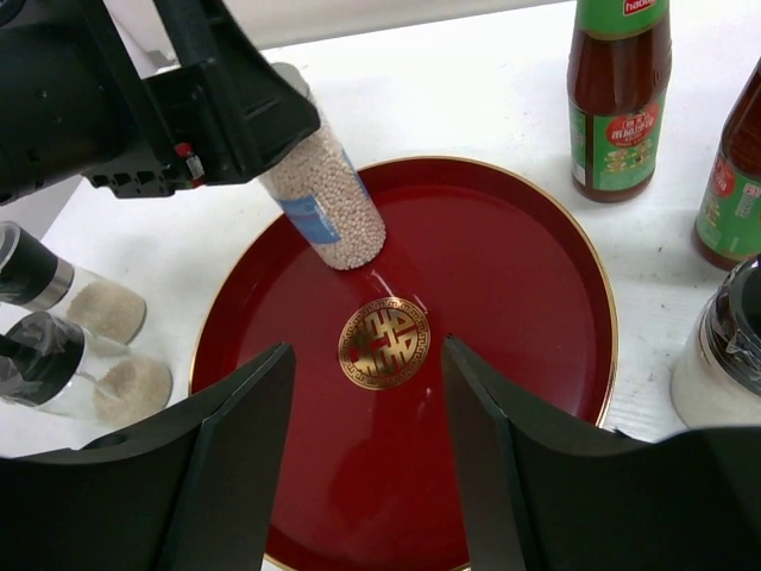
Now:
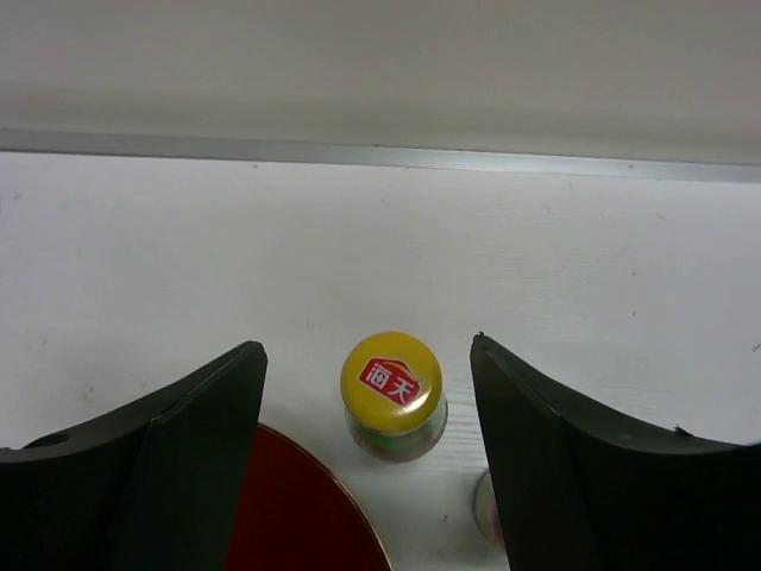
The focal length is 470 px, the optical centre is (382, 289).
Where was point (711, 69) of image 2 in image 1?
out of view
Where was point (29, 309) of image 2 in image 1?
hidden
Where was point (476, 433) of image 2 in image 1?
[699, 181]
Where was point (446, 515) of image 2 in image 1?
[661, 246]
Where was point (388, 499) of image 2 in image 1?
[597, 233]
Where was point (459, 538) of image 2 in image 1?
[676, 265]
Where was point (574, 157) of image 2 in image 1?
out of view
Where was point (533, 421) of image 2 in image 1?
on the gripper
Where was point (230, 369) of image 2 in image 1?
on the gripper
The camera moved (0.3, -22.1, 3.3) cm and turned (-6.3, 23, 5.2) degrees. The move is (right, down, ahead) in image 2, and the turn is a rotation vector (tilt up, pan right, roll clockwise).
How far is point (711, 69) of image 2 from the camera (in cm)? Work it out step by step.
Match in image 1: out of view, so can't triangulate
Estimated depth ≈ 30.9 cm
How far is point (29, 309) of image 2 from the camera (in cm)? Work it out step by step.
Match in image 1: hidden, so can't triangulate
Estimated depth ≈ 36.8 cm
